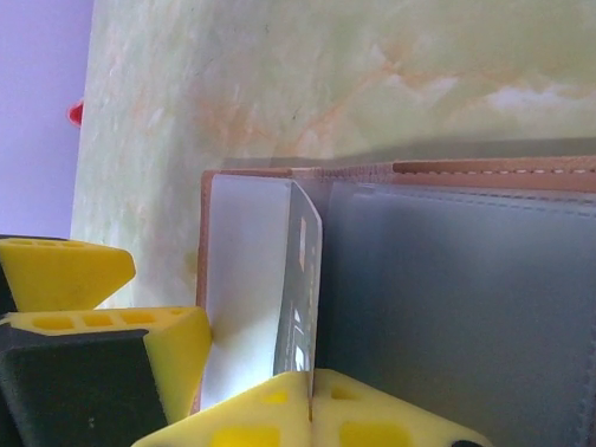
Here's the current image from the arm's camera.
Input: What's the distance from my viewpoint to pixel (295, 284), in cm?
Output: around 12.7 centimetres
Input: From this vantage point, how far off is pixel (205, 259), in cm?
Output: around 18.5 centimetres
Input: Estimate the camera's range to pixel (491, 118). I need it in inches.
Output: around 3.4 inches
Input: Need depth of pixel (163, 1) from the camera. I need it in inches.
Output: around 11.0 inches
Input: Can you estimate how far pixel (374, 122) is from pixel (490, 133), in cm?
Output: around 3.4 centimetres
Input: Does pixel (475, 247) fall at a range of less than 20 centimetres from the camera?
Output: yep
